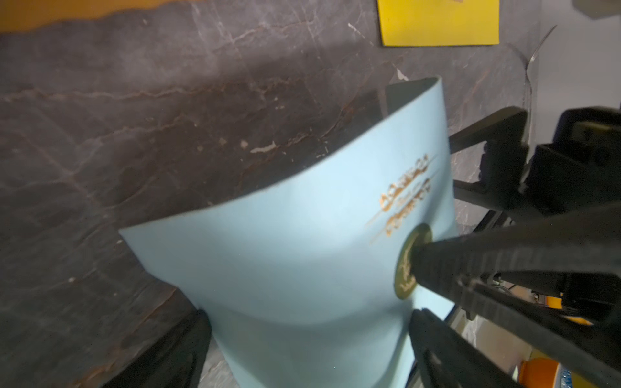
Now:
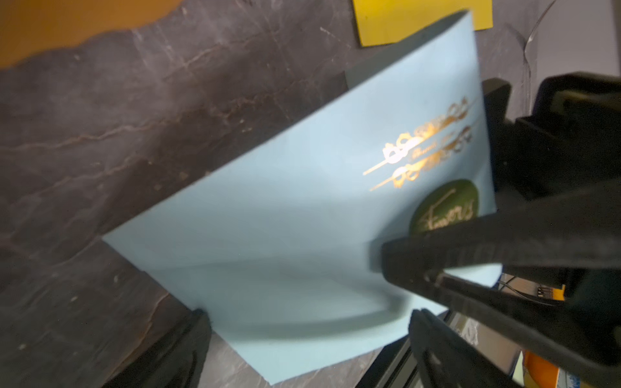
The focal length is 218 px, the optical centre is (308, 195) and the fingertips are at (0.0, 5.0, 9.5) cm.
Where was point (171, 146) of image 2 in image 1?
[214, 113]
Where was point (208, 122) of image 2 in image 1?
[247, 95]
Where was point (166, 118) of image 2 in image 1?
[212, 86]
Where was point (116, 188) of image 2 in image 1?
[164, 144]
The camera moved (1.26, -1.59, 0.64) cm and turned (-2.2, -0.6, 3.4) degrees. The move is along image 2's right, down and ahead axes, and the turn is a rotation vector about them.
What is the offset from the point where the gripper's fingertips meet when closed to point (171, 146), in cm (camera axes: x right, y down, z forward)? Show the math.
Match in image 1: (214, 113)
Lens distortion: small
With the camera's turn undone = (214, 113) rotated by (2.2, 0.6, -3.4) degrees = (210, 109)
Disparity in x = 210 − 171 = 39 px
Pixels from centre = 210 − 308 = -98 px
Depth = (focal length × move right − pixels from centre × move ahead) ÷ disparity = (218 × 1.26 − (-98) × 0.64) ÷ 39 = (274.68 − (-62.72)) ÷ 39 = 337.4 ÷ 39 = 8.7 cm
Right of the camera ≈ -5.4 cm
Down from the camera ≈ -1.8 cm
Offset = (right, down, depth) − fingertips = (-5.4, -1.8, 8.7) − (0.0, 5.0, 9.5) = (-5.4, -6.8, -0.8) cm
Between the fingers? no
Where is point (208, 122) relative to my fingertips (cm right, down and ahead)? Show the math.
Match in image 1: (247, 95)
Lens distortion: small
With the camera's turn undone = (247, 95) rotated by (2.2, 0.6, -3.4) degrees = (242, 89)
Disparity in x = 242 − 208 = 34 px
Pixels from centre = 242 − 308 = -66 px
Depth = (focal length × move right − pixels from centre × move ahead) ÷ disparity = (218 × 1.26 − (-66) × 0.64) ÷ 34 = (274.68 − (-42.24)) ÷ 34 = 316.92 ÷ 34 = 9.3 cm
Right of the camera ≈ -4.3 cm
Down from the camera ≈ -2.9 cm
Offset = (right, down, depth) − fingertips = (-4.3, -2.9, 9.3) − (0.0, 5.0, 9.5) = (-4.3, -7.9, -0.2) cm
Between the fingers? no
